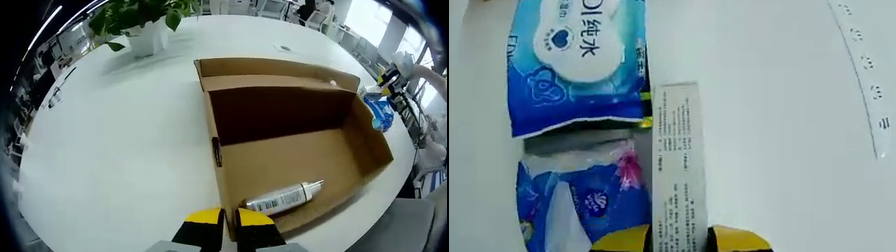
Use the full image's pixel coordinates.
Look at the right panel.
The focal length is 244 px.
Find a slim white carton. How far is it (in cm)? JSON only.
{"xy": [680, 185], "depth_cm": 11.8}
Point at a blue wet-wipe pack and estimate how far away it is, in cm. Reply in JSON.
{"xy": [578, 38], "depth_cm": 16.7}
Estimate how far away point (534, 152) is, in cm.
18.5
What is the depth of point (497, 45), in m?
0.199
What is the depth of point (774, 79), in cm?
22.4
